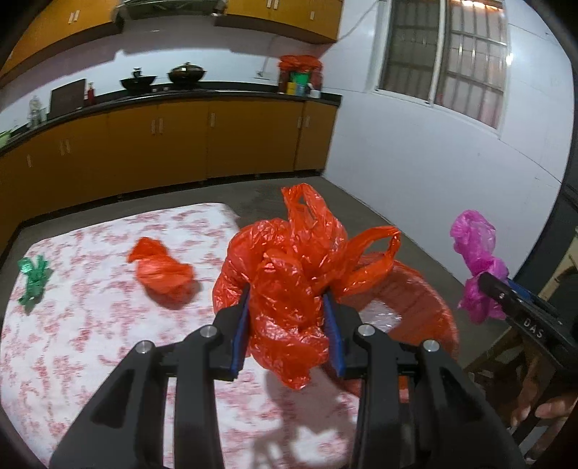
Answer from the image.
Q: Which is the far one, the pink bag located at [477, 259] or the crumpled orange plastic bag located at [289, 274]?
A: pink bag
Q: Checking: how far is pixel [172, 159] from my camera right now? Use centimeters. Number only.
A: 140.5
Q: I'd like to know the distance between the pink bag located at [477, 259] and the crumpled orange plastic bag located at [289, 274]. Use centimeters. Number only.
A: 18.5
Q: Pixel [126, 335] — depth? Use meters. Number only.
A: 0.212
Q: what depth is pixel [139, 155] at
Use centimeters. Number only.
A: 124.9
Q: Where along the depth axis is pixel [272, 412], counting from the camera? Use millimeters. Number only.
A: 179
